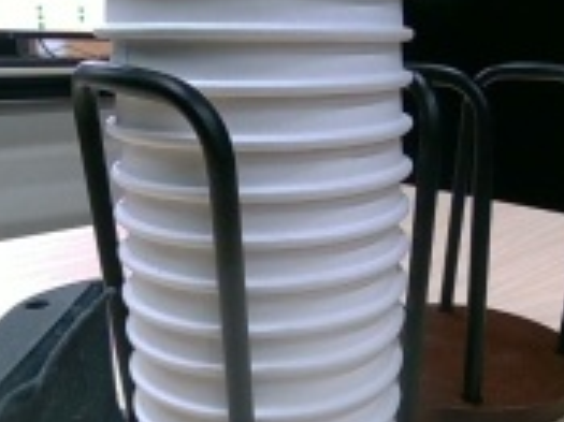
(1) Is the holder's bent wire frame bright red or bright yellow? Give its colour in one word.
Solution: Black
(2) Am I right that the point at <217, 140> is closer to the camera than the point at <185, 417>, or not? Return JSON.
Solution: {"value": true}
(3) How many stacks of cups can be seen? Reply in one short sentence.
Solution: There is one stack of cups.
(4) Where along the depth axis is the point at <340, 191>, counting from the camera, in mm? Return JSON.
Solution: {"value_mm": 177}
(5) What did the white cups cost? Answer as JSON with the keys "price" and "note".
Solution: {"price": null, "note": "The photo doesn't show what the cups cost, so I can't tell."}
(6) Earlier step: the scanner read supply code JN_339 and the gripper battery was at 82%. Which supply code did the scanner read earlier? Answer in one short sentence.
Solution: The scanner read supply code JN_339.
(7) What's the z-distance of the point at <378, 320> from the camera, in mm? Return JSON.
Solution: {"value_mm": 196}
(8) Is the point at <369, 372> in front of the dark brown holder at <504, 372>, as seen from the camera? Return JSON.
Solution: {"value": true}
